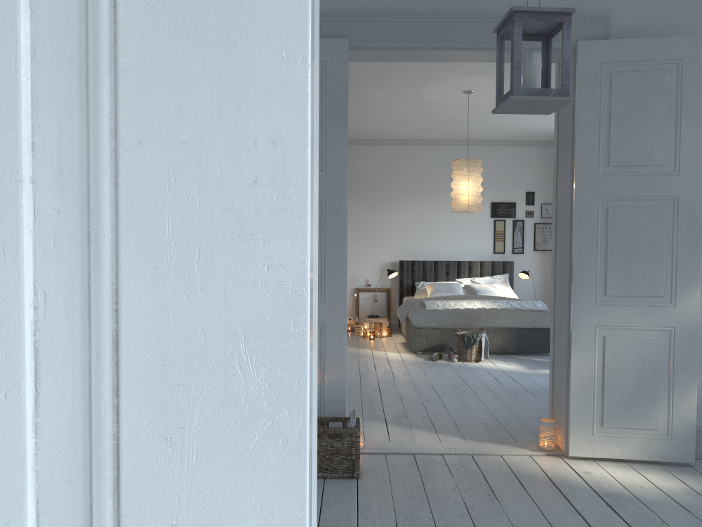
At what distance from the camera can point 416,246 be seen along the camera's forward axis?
29.8ft

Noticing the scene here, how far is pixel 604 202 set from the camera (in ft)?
11.1

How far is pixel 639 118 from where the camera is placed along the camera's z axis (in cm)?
333

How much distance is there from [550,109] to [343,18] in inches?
63.2

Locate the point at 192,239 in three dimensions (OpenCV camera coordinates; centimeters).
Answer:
(-10, -2, 39)

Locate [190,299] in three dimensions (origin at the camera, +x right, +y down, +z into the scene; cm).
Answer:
(-10, 2, 39)

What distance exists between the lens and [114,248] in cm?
39

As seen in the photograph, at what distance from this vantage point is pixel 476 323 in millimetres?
6889

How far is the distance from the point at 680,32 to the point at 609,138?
2.48 ft

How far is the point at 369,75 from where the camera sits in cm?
568

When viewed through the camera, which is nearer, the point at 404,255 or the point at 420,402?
the point at 420,402

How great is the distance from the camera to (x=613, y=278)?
3.38 metres

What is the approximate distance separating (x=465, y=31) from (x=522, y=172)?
19.5ft

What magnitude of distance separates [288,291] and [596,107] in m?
3.42

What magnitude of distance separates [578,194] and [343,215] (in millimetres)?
1322

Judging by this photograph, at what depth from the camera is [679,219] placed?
3.32 metres

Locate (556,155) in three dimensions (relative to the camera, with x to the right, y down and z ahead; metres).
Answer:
(1.26, -0.73, 3.72)

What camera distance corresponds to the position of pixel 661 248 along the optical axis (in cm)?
334

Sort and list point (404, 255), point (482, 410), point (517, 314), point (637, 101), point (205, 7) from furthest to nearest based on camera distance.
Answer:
point (404, 255)
point (517, 314)
point (482, 410)
point (637, 101)
point (205, 7)

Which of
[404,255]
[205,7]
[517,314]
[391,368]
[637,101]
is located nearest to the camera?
[205,7]

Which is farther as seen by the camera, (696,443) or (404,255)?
(404,255)

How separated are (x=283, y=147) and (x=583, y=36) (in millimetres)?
3532

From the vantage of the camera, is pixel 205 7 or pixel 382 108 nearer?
pixel 205 7
